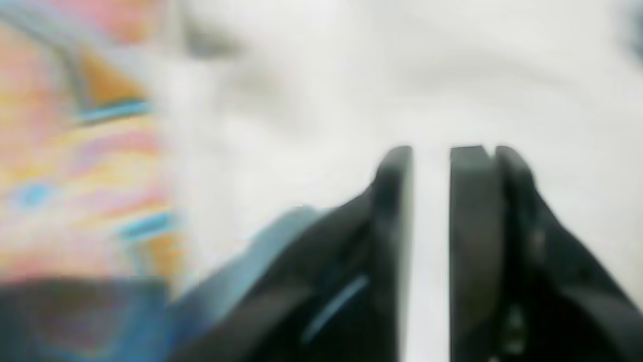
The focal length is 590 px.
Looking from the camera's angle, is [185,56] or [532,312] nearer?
[532,312]

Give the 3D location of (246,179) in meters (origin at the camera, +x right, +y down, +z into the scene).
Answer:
(-0.022, 0.000, 0.201)

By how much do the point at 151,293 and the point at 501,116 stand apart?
5.74 inches

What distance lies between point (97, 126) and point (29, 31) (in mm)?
30

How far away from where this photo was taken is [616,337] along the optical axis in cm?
6.6

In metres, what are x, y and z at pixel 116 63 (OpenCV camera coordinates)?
(-0.057, -0.034, 0.191)

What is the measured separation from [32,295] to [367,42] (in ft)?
0.434

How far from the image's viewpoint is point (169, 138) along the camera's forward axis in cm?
19.5

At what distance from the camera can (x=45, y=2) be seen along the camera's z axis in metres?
0.187

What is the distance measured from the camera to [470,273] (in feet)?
0.304

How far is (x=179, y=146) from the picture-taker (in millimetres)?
195

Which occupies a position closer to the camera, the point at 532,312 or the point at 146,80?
the point at 532,312

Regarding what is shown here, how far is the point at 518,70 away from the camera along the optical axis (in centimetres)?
24.2

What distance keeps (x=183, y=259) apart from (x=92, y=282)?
24 mm

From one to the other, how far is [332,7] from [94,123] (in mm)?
88

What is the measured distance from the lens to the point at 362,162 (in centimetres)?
21.5

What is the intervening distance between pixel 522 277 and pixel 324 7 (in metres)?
0.153

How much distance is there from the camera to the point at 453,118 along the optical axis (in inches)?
9.01

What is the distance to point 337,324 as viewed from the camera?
88 millimetres

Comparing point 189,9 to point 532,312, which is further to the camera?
point 189,9

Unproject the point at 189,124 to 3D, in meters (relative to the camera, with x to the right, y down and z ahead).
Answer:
(-0.039, -0.017, 0.198)
